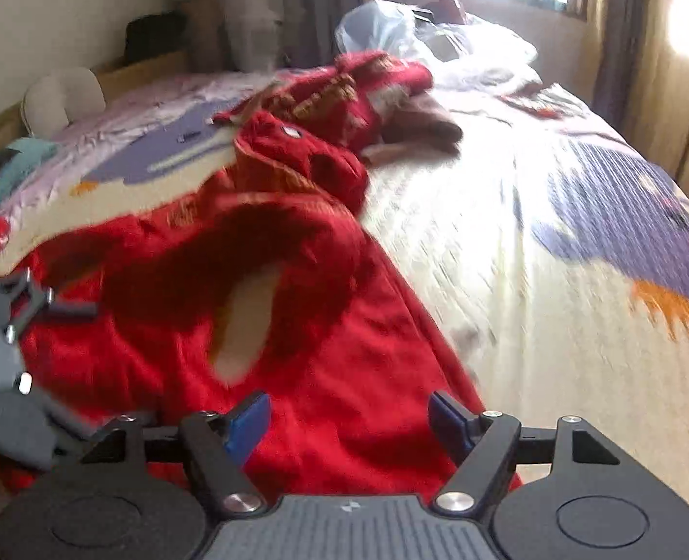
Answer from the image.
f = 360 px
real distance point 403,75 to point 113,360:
612 millimetres
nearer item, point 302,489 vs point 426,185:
point 302,489
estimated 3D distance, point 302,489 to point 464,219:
319 millimetres
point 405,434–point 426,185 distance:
341 millimetres
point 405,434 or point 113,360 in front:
point 405,434
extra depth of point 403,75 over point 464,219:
189 millimetres
